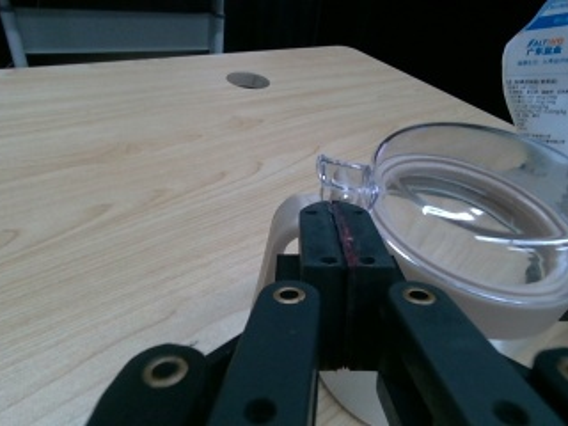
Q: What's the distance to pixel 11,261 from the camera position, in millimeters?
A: 199mm
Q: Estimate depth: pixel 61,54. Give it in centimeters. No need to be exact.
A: 140cm
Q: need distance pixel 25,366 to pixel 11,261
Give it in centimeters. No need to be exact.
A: 6cm
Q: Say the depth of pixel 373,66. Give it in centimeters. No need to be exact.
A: 56cm
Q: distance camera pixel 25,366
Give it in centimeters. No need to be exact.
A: 16cm
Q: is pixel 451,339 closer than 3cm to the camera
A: no
